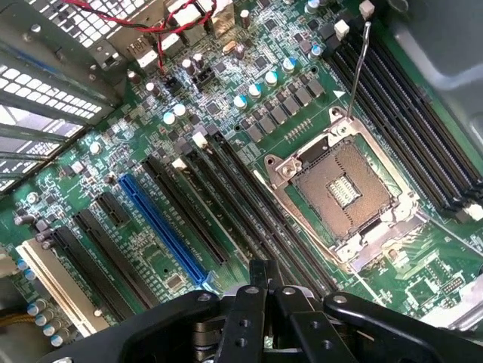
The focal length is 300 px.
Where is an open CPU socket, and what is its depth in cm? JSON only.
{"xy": [343, 185], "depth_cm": 20.7}
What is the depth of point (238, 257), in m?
0.211
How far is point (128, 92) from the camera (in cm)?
20.9
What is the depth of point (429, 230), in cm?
20.6
